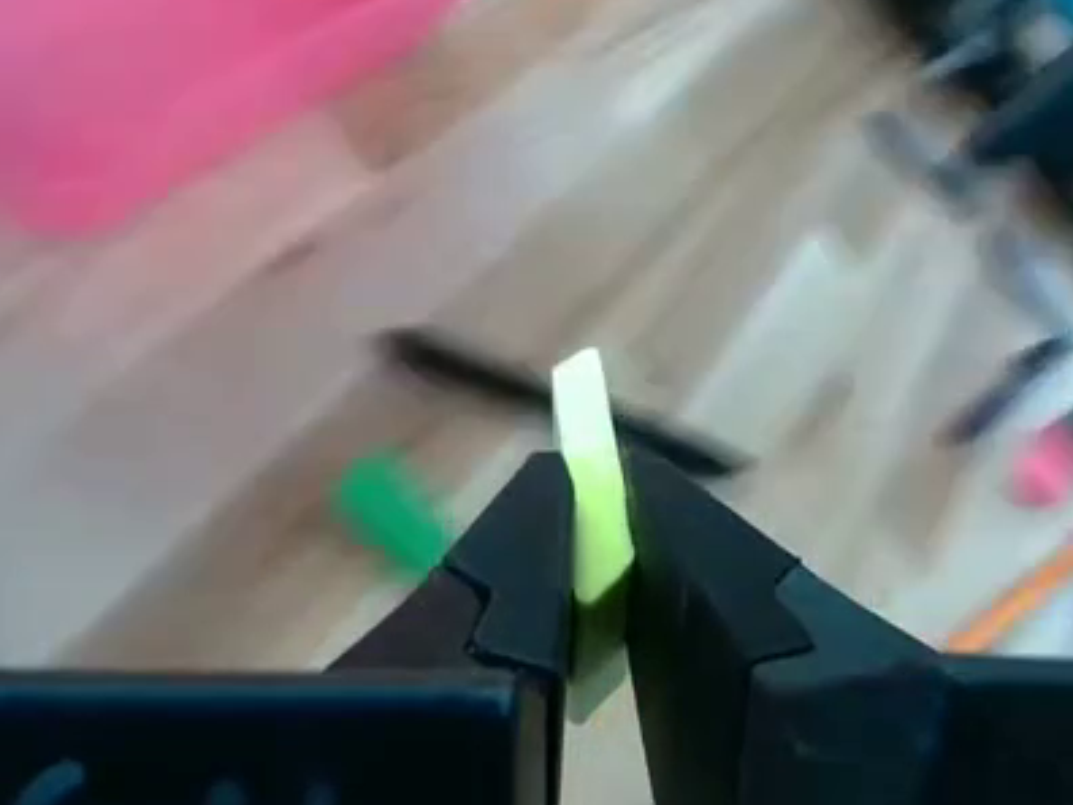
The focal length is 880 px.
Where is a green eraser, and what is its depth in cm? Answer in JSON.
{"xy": [386, 510], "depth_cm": 24.9}
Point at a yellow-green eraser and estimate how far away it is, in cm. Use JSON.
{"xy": [589, 478], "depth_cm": 9.8}
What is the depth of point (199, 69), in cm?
27.0
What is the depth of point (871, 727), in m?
0.043
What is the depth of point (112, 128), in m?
0.249
